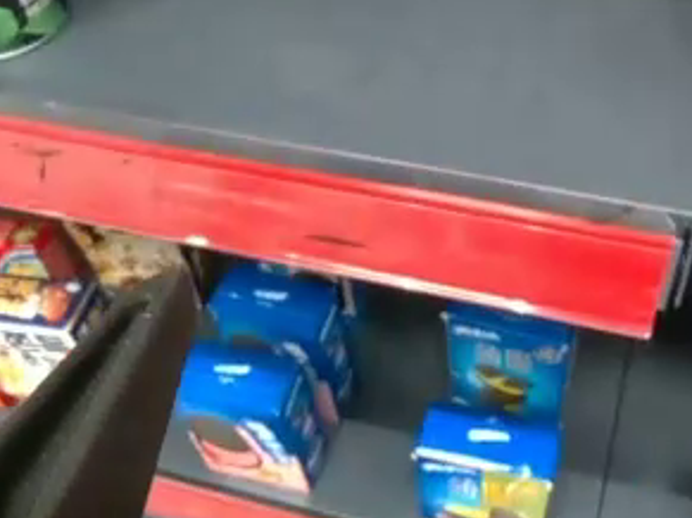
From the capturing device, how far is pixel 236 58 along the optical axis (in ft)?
1.154

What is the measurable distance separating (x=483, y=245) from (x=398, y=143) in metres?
0.052

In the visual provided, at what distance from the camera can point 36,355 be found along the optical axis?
0.639 metres

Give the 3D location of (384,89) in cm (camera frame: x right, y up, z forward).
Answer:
(1.7, 6.9, 32.6)

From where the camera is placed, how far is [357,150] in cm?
30.1

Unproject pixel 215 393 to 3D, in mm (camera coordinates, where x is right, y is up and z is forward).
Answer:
(-94, -99, 582)

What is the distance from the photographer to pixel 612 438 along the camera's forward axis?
65.7cm

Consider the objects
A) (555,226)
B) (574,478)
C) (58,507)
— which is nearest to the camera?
(58,507)

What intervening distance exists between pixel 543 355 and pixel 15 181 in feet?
1.235

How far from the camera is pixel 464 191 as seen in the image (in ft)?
0.945

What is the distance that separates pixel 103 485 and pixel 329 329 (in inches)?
21.13

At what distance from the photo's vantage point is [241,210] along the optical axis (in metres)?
0.317

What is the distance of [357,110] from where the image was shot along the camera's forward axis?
1.045 ft

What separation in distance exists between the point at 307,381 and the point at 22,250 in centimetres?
29.5

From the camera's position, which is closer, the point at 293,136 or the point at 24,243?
the point at 293,136

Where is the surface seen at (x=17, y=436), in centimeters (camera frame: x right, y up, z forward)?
(-3.6, -2.0, 9.0)

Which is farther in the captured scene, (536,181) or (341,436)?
(341,436)

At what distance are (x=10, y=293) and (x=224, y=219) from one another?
0.372 meters

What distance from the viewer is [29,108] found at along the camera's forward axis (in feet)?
1.138

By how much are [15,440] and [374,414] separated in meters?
0.610

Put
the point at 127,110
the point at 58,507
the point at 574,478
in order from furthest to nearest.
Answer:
1. the point at 574,478
2. the point at 127,110
3. the point at 58,507

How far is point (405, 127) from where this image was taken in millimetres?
308

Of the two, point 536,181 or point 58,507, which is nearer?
point 58,507
